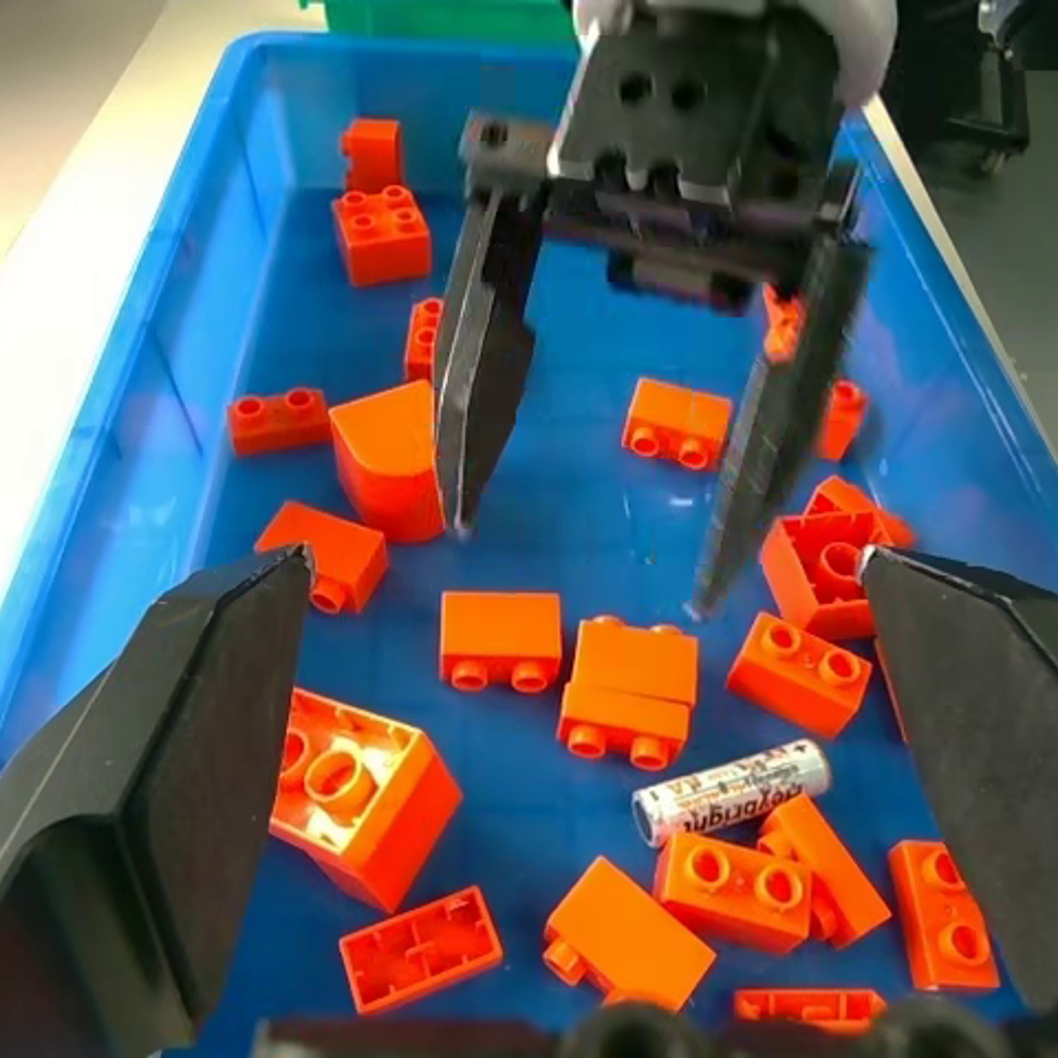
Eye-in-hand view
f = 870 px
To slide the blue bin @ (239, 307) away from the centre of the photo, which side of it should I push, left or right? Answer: right
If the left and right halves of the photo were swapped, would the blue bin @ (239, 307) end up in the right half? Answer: yes
